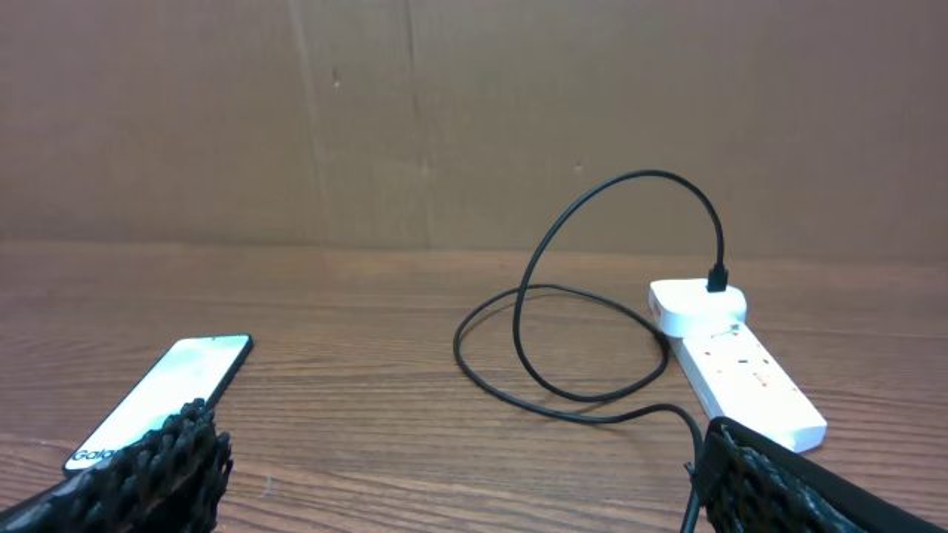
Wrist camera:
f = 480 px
[request] In this image, is the phone at column 193, row 372 less than 60 centimeters from the tips of the fingers? (Y/N)
[reply] Y.
